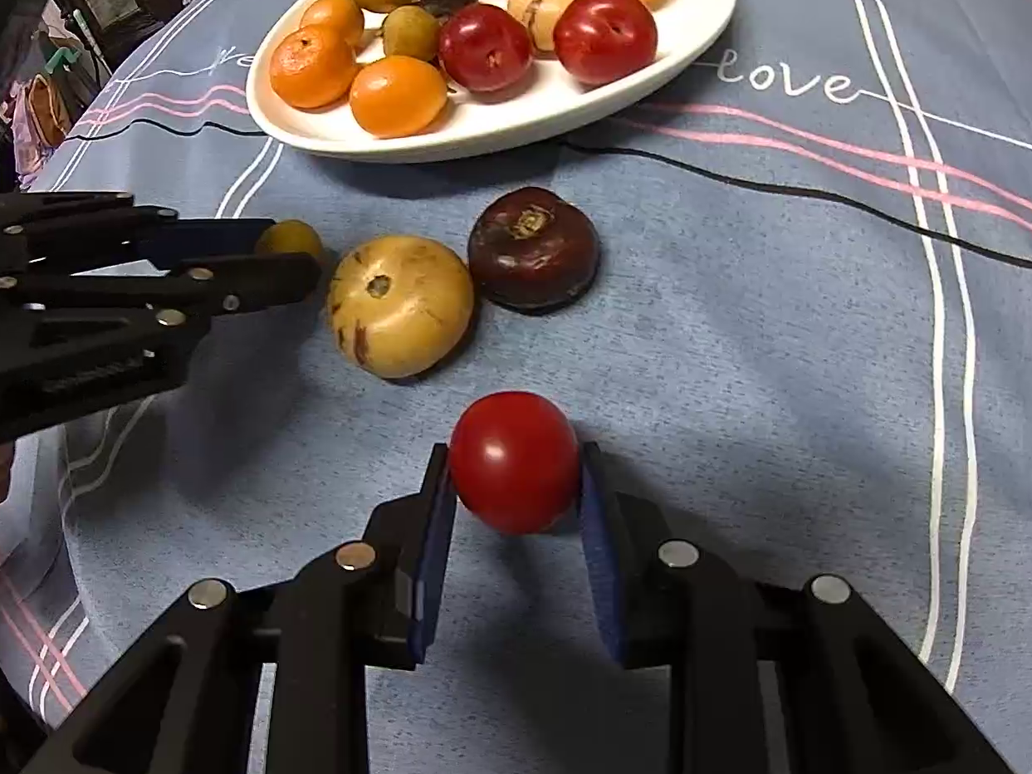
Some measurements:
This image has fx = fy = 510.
### If this photo were rotated 180 degrees, which side would the white plate at (693,10) be on, right or left?
left

### If arms enter from the left and right edges of the photo and the nearer arm always does the grasp, should the right arm take the white plate at (693,10)?
yes

